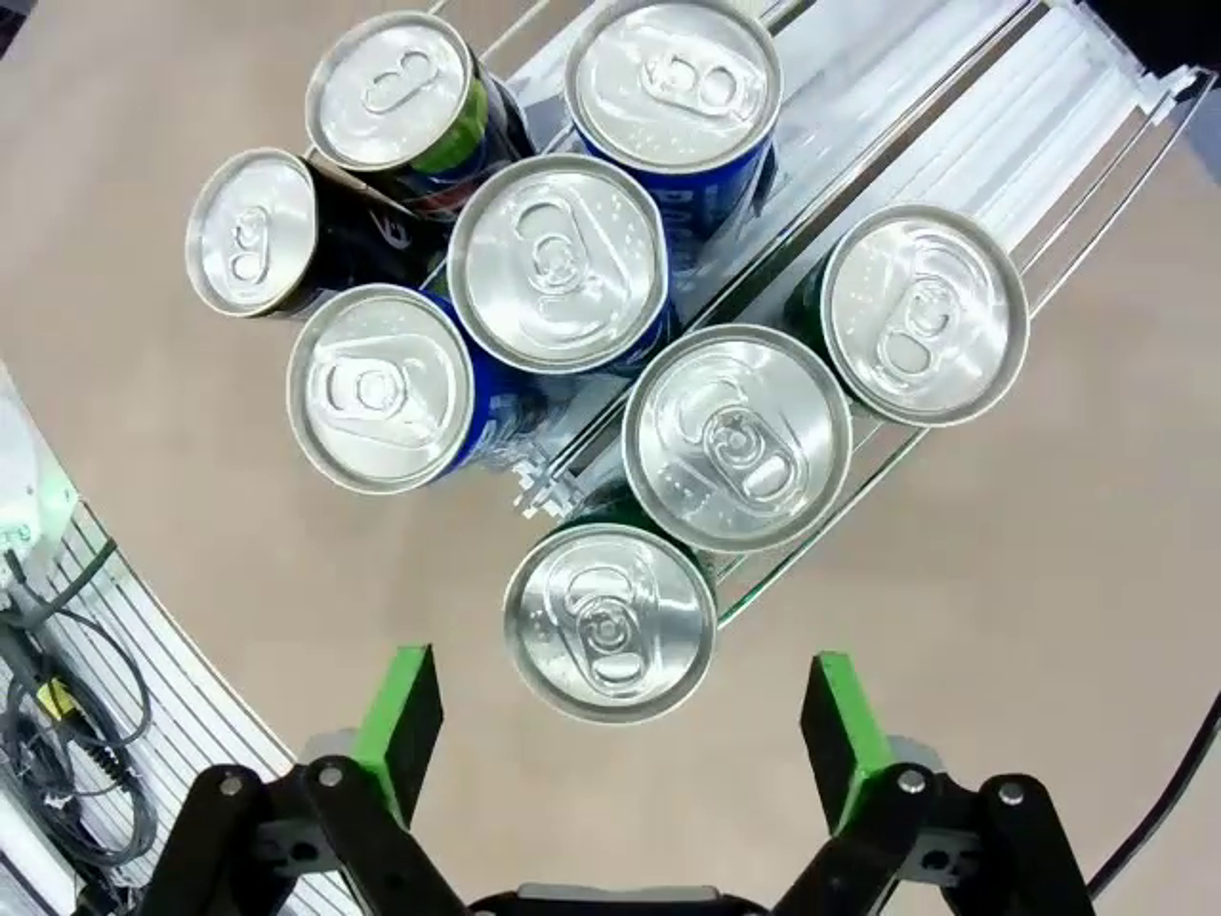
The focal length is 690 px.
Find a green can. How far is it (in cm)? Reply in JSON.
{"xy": [607, 602], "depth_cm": 16.0}
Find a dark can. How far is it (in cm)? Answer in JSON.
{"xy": [405, 109], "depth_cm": 16.5}
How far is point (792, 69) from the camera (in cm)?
25.7
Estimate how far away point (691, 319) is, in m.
0.281
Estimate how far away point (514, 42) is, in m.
0.276
